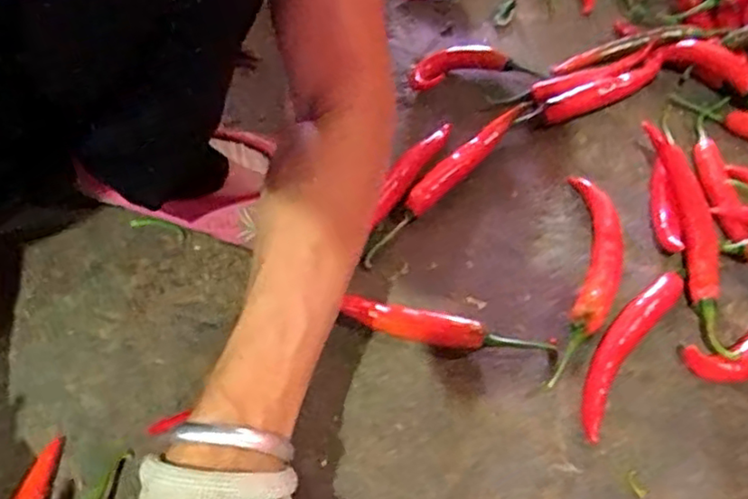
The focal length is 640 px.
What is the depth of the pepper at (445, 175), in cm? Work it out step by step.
Edges: (364, 257), (527, 102)
Physical span: about 17.5 cm
Span in the image = sqrt((527 - 364)^2 + (257 - 102)^2) = 225 px
Distance = focal length * physical span / span in the image = 640 * 17.5 / 225 = 49.8 cm
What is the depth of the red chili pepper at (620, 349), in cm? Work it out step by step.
Edges: (675, 271), (584, 433)
Physical span: about 11.7 cm
Span in the image = sqrt((675 - 584)^2 + (433 - 271)^2) = 186 px
Distance = focal length * physical span / span in the image = 640 * 11.7 / 186 = 40.3 cm
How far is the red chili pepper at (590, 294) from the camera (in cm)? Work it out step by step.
Edges: (575, 176), (553, 386)
Physical span: about 14.5 cm
Span in the image = sqrt((575 - 553)^2 + (386 - 176)^2) = 211 px
Distance = focal length * physical span / span in the image = 640 * 14.5 / 211 = 44.0 cm
